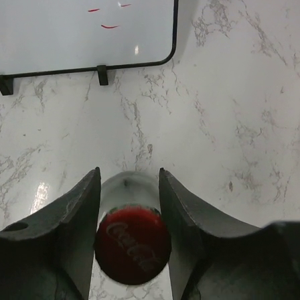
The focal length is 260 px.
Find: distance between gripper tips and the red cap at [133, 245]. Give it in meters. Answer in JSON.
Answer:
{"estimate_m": 0.058}
